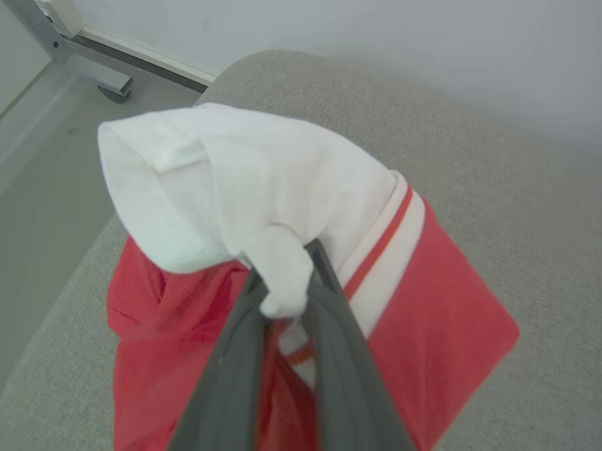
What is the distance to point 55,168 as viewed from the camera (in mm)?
672

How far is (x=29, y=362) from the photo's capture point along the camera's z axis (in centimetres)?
21.2

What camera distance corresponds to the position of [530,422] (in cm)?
20.4

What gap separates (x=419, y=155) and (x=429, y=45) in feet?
0.611

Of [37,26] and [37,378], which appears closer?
[37,378]

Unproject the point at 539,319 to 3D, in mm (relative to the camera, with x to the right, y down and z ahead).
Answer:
(183, 72, 231)

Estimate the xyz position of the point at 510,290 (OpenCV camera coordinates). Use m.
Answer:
(0.164, 0.051, 0.238)

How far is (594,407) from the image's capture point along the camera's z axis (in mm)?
209

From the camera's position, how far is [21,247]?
0.609 m

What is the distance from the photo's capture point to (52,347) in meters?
0.214

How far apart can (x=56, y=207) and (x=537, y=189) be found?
0.830 meters

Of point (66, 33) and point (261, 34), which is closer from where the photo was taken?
point (261, 34)

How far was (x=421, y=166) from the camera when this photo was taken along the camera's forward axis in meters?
0.280

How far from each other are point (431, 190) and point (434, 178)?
1.4cm

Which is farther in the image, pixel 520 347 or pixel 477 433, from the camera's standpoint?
pixel 520 347

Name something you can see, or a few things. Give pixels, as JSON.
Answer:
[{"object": "garment", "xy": [438, 326]}]

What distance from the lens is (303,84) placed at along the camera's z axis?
1.084 ft

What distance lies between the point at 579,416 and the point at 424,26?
40.6 centimetres
